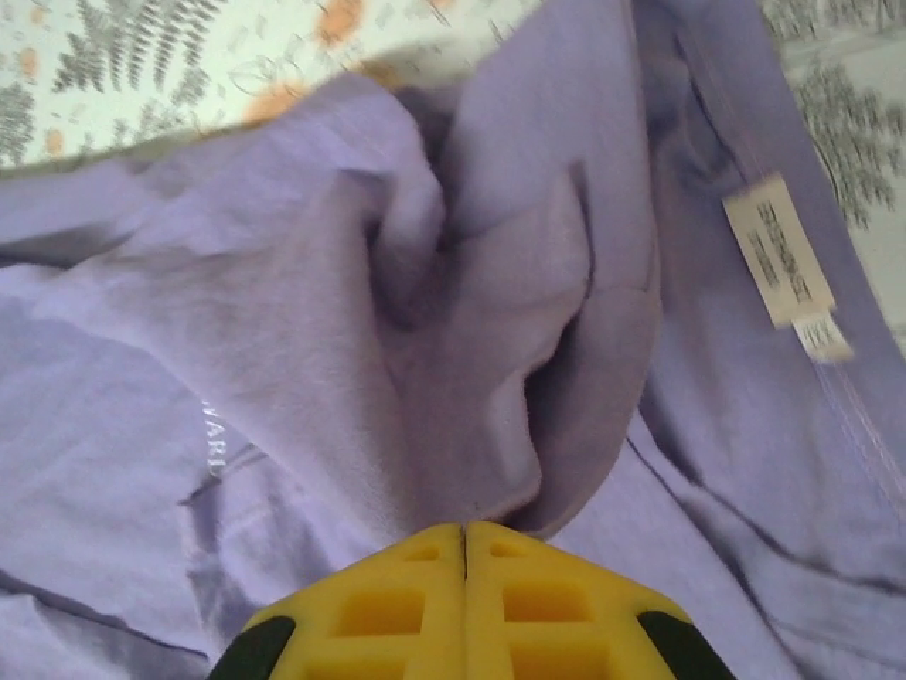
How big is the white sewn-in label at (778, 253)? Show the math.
Physical span ≈ 4.1 cm
Opposite edges: (751, 189), (805, 316)
Apparent span = sqrt((805 - 751)^2 + (316 - 189)^2) = 138 px
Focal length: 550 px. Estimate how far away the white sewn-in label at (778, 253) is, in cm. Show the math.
Depth = focal length * physical span / apparent span = 550 * 4.1 / 138 = 16.3 cm
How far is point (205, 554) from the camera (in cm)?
23.5
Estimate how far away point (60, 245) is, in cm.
25.5
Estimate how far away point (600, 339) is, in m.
0.152
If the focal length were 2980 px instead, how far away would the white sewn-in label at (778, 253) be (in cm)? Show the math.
Depth = focal length * physical span / apparent span = 2980 * 4.1 / 138 = 88.5 cm
